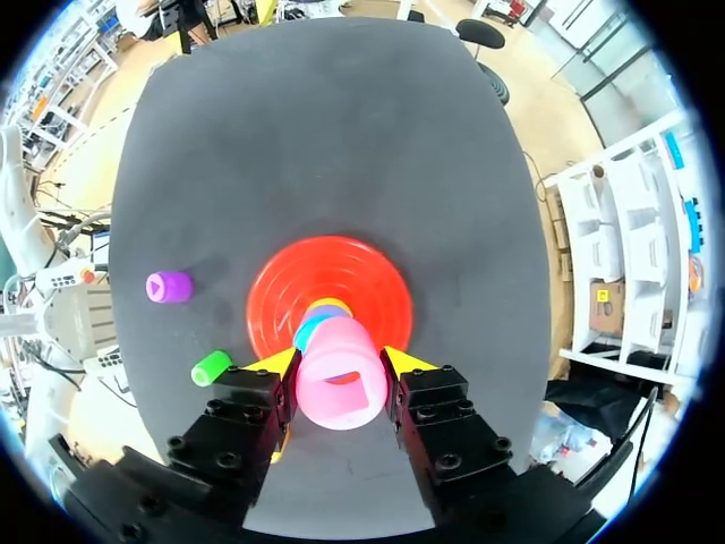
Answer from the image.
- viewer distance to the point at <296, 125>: 26.1 centimetres
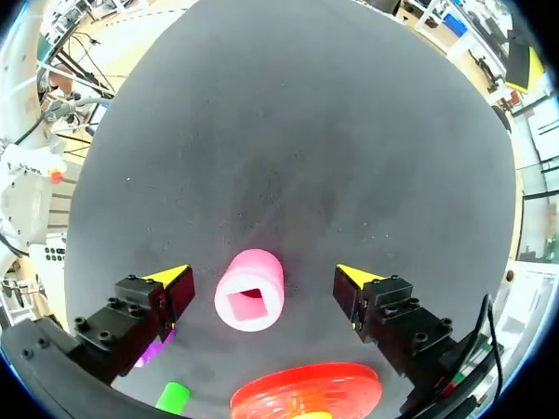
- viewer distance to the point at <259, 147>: 14.0 centimetres
